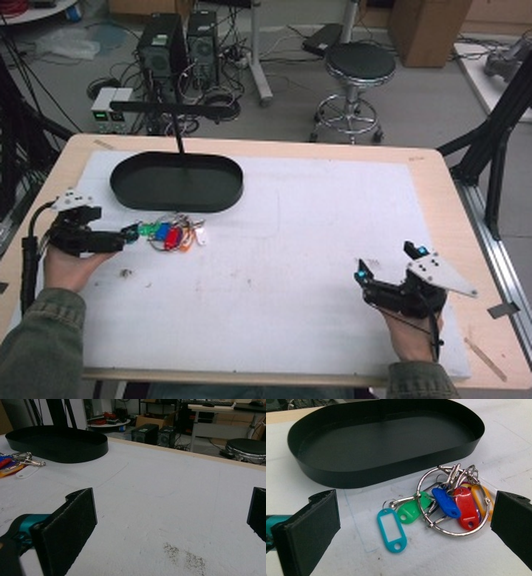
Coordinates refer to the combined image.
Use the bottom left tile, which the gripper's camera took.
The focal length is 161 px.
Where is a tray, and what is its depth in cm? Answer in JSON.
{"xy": [57, 443], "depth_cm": 47.1}
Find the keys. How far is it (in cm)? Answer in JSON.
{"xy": [15, 461], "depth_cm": 34.2}
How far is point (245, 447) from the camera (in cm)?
107.5
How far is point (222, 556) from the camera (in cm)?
18.5
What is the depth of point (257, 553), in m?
0.190
